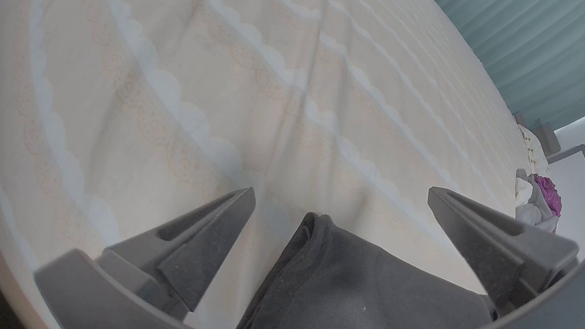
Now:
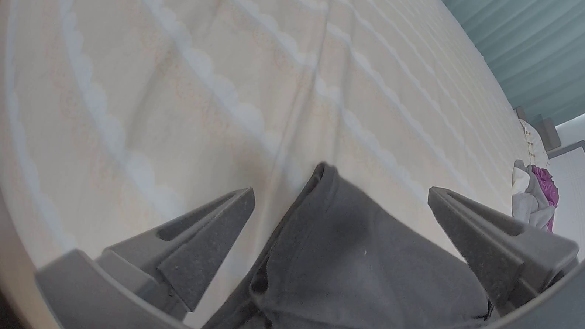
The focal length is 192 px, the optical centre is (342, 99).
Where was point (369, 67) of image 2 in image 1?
[368, 83]
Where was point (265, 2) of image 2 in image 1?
[248, 10]
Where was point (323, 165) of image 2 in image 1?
[313, 216]
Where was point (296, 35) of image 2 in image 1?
[283, 48]
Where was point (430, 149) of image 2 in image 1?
[435, 172]
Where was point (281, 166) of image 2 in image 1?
[263, 214]
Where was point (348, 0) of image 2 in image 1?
[344, 7]
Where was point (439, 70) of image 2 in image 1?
[442, 81]
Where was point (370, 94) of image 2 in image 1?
[370, 115]
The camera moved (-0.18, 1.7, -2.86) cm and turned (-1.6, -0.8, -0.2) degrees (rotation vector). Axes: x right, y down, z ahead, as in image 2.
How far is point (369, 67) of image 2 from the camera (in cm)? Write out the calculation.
Same point in image 1: (368, 83)
Lens distortion: small
Without the rotation = (368, 83) rotated by (1.6, 0.8, 0.2) degrees = (371, 78)
Parallax in y = 78 - 67 = 11 px
Pixels from centre = 78 - 99 = -21 px
Depth = (focal length * move down - pixels from centre * move ahead) / parallax = (192 * 1.7 - (-21) * (-2.86)) / 11 = (326.4 - 60.06) / 11 = 266.34 / 11 = 24.2 cm
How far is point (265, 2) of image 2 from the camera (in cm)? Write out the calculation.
Same point in image 1: (248, 10)
Lens distortion: too large to triangulate
Depth by eye: about 18.6 cm
